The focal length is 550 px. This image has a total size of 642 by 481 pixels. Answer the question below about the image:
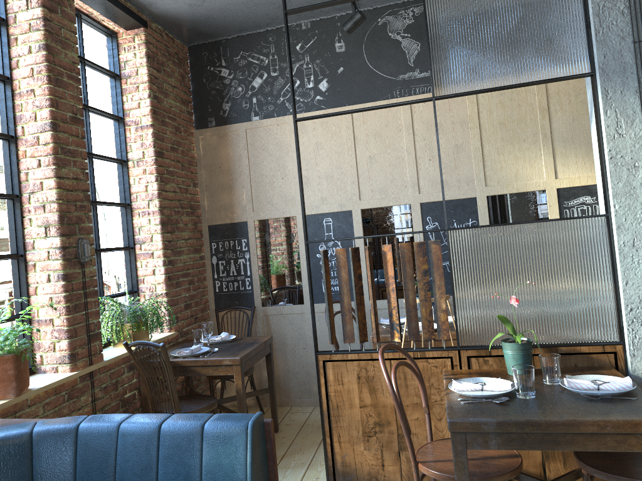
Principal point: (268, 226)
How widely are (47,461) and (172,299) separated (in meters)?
2.30

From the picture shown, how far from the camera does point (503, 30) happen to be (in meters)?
2.71

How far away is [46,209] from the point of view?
312 centimetres

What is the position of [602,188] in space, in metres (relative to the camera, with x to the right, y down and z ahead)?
(1.60, -0.18, 2.65)

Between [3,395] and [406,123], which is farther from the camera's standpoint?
[406,123]

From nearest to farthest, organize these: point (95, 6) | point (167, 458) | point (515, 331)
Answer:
point (167, 458) < point (515, 331) < point (95, 6)

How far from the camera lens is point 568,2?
2632 millimetres

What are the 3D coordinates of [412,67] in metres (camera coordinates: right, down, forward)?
(1.18, -1.30, 4.53)

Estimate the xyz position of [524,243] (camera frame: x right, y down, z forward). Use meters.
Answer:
(1.24, 0.09, 2.68)

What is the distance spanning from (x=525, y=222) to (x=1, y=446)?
8.01 ft

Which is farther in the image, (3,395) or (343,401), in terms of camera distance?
(343,401)

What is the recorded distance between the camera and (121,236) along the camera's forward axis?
167 inches

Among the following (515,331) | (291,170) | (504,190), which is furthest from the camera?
(291,170)

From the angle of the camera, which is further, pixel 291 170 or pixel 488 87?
pixel 291 170

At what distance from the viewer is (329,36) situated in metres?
4.73

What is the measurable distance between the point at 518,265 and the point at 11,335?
2.50 meters

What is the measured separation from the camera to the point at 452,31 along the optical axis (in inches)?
109

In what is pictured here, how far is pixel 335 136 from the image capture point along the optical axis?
469 centimetres

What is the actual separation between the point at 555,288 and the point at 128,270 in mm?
2965

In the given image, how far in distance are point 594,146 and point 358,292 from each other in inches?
53.3

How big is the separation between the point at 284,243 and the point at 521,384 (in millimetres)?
2801

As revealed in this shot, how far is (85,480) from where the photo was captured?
202 cm

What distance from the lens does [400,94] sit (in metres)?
4.56
